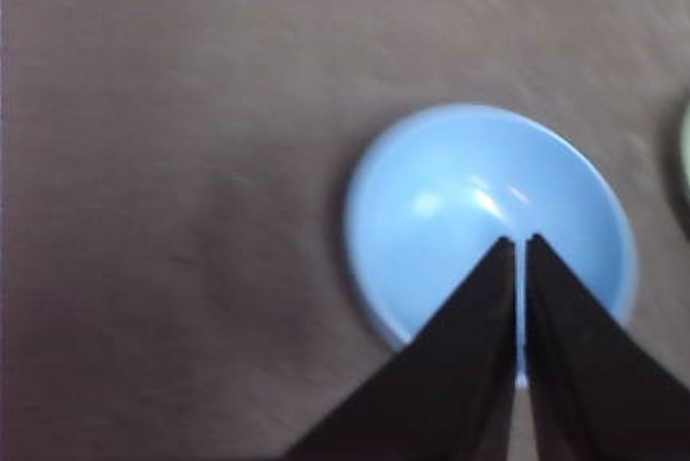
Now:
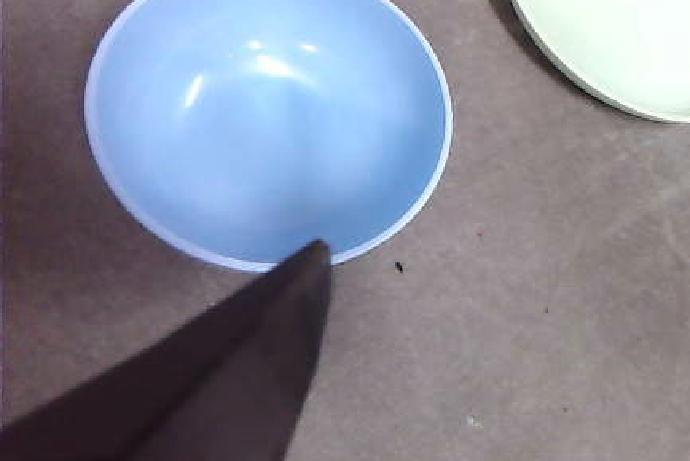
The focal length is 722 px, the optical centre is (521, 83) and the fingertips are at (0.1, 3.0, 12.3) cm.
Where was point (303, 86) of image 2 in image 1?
[504, 226]
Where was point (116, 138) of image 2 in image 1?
[372, 233]
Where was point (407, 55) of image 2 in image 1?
[598, 215]
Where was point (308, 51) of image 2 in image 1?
[515, 196]
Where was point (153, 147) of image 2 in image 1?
[392, 247]
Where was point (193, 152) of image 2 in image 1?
[413, 260]
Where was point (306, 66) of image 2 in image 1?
[511, 208]
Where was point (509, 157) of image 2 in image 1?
[664, 338]
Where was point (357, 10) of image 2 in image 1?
[565, 169]
